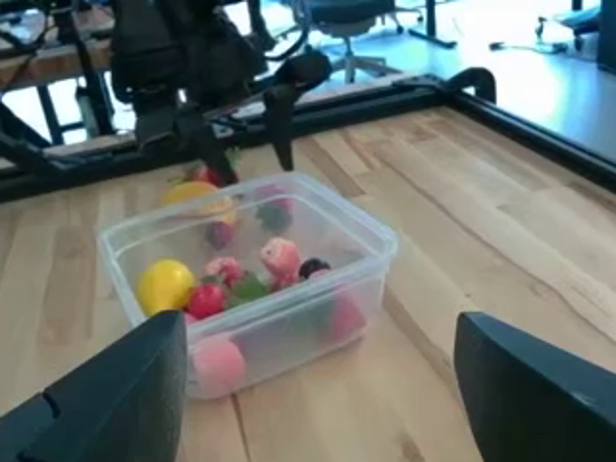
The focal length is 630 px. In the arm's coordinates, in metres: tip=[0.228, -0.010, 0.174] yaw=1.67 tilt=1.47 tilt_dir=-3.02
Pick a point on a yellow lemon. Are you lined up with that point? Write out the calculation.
Yellow lemon: pixel (168, 280)
Going straight down, the gripper lands: below the picture
Error right in the picture: about -0.111 m
Error up in the picture: about 0.280 m
Picture right, in the arm's axes = (cos(yaw), sin(yaw)) = (cos(1.67), sin(1.67)) = (-0.099, 0.995)
Picture up, in the arm's axes = (-sin(yaw), cos(yaw)) = (-0.995, -0.099)
Move = error right * picture right + error up * picture up = -0.111 * (-0.099, 0.995) + 0.280 * (-0.995, -0.099) = (-0.268, -0.138) m
Target = tip + move = (0.228, -0.010) + (-0.268, -0.138) = (-0.040, -0.148) m
Length of the move = sqrt((-0.268)^2 + (-0.138)^2) = 0.301 m
Lined up (within 0.02 m)? 0.301 >= 0.02, so no
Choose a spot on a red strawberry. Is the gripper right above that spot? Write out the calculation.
Red strawberry: pixel (210, 297)
Going straight down, the gripper lands: below the picture
Error right in the picture: about -0.081 m
Error up in the picture: about 0.261 m
Picture right, in the arm's axes = (cos(yaw), sin(yaw)) = (cos(1.67), sin(1.67)) = (-0.099, 0.995)
Picture up, in the arm's axes = (-sin(yaw), cos(yaw)) = (-0.995, -0.099)
Move = error right * picture right + error up * picture up = -0.081 * (-0.099, 0.995) + 0.261 * (-0.995, -0.099) = (-0.252, -0.106) m
Target = tip + move = (0.228, -0.010) + (-0.252, -0.106) = (-0.024, -0.116) m
Length of the move = sqrt((-0.252)^2 + (-0.106)^2) = 0.273 m
Lined up (within 0.02 m)? 0.273 >= 0.02, so no
